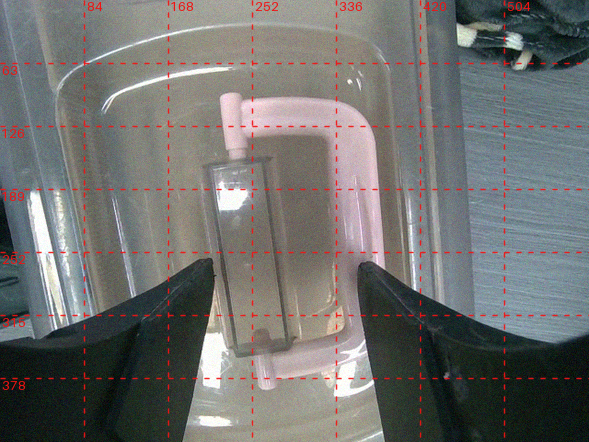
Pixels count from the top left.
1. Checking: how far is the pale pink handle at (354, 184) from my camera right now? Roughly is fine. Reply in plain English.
Estimated at 14 cm.
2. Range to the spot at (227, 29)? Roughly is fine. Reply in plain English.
It's about 16 cm away.
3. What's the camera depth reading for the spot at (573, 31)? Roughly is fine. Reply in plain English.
It's 29 cm away.
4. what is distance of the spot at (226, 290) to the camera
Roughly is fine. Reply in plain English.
Roughly 14 cm from the viewpoint.
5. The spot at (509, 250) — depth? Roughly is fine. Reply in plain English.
Close to 37 cm.
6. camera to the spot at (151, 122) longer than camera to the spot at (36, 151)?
Yep
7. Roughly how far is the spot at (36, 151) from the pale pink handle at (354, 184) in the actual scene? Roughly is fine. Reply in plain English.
Around 13 cm.
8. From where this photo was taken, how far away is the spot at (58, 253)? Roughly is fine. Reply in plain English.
Somewhere near 14 cm.
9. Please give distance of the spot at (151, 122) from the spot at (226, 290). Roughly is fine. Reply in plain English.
9 cm or so.
